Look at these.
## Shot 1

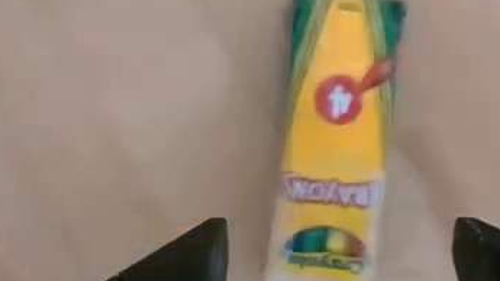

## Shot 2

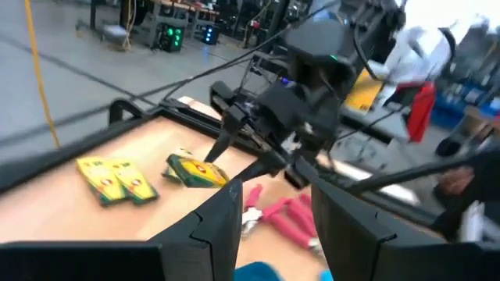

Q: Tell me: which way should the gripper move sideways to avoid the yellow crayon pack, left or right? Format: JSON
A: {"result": "right"}
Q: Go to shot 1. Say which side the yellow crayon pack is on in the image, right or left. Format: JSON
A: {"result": "right"}
